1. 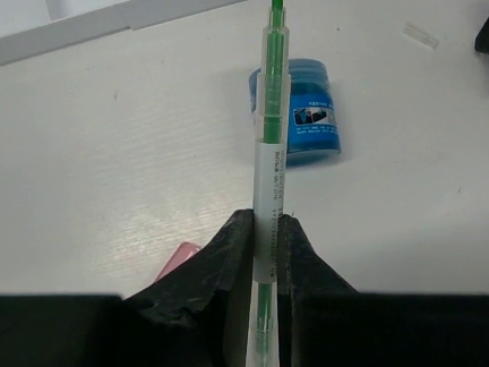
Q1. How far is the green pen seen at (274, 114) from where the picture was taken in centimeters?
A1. 13.7 centimeters or so.

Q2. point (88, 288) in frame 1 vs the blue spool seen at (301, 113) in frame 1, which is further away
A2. I think point (88, 288) in frame 1.

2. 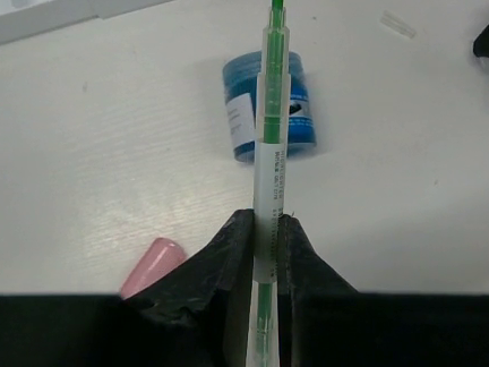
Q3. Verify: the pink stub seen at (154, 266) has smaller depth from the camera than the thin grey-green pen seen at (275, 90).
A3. No.

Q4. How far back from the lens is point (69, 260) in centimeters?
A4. About 36.4 centimeters.

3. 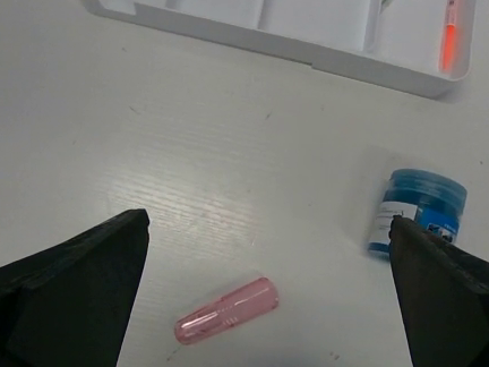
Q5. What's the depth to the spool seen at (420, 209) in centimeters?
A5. It's 32.7 centimeters away.

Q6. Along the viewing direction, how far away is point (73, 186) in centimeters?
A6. Roughly 37.8 centimeters from the viewpoint.

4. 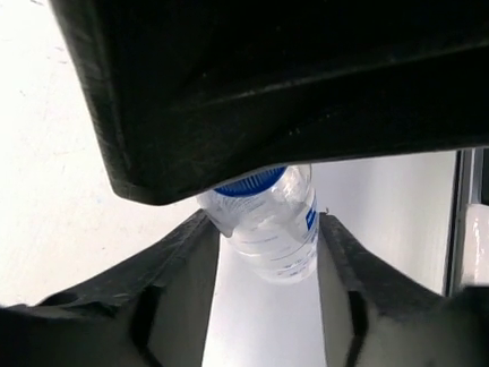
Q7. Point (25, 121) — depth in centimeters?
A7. I'd say 34.2 centimeters.

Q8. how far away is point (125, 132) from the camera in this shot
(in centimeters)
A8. The depth is 6.6 centimeters.

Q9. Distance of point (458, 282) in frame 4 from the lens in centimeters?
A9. The depth is 31.2 centimeters.

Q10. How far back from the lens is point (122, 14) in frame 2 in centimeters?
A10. About 38.8 centimeters from the camera.

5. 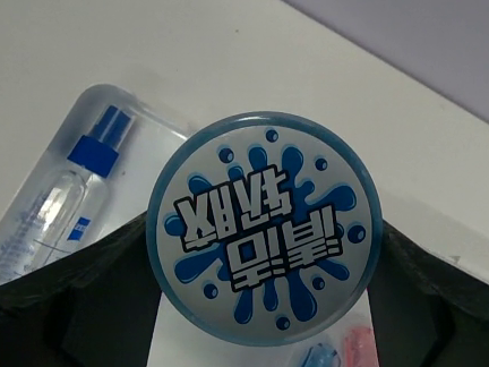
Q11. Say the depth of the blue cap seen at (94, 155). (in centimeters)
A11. I'd estimate 24.3 centimeters.

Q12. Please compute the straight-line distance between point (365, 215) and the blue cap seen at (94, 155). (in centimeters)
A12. Approximately 17.0 centimeters.

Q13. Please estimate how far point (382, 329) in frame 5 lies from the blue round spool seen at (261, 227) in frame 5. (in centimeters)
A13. About 4.2 centimeters, straight-line.

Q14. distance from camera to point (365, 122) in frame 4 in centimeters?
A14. Its depth is about 6.8 centimeters.

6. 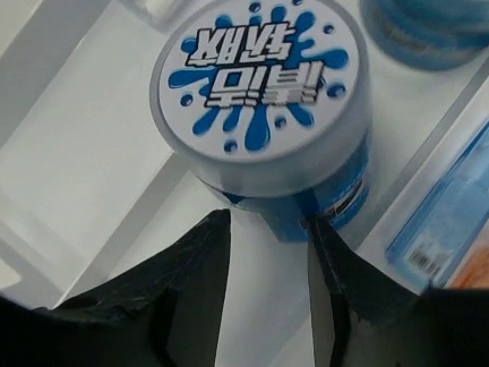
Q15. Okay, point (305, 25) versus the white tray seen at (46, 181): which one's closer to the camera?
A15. Point (305, 25), I think.

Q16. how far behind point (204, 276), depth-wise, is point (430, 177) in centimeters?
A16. 7.6 centimeters.

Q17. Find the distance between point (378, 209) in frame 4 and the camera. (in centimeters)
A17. 33.1 centimeters or so.

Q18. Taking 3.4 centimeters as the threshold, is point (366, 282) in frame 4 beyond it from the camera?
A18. Yes.

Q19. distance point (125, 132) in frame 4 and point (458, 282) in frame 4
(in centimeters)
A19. approx 31.1 centimeters

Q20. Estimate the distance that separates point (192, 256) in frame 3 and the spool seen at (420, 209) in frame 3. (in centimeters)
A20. Straight line: 18.6 centimeters.

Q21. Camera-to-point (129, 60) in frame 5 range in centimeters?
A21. 27.8 centimeters, roughly.

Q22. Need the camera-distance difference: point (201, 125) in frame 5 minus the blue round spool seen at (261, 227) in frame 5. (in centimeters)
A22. The gap is 15.7 centimeters.

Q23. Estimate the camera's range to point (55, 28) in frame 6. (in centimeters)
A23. It's 19.8 centimeters away.

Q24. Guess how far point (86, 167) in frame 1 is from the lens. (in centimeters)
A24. That's 38.4 centimeters.

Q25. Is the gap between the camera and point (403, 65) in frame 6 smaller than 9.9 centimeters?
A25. No.

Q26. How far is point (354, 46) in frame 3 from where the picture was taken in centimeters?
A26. Somewhere near 40.6 centimeters.

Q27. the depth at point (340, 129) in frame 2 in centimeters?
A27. Roughly 37.3 centimeters.

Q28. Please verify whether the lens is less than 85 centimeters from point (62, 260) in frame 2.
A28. Yes.

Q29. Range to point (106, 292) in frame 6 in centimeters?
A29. Maybe 8.3 centimeters.

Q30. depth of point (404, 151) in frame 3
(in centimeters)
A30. 39.7 centimeters.

